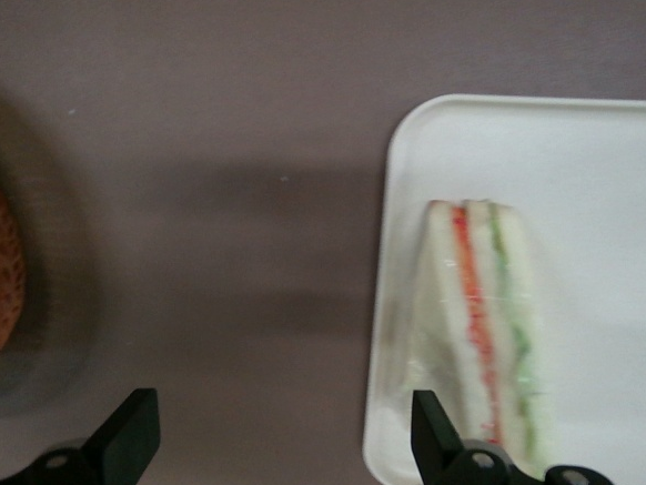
distant one of the spot at pixel <579, 271>, the spot at pixel <51, 323>: the spot at pixel <51, 323>
the spot at pixel <44, 216> distance from the tray at <606, 162>: 36 cm
range to the tray at <606, 162>: 24 cm
viewer distance to the spot at pixel <11, 424>: 37 cm
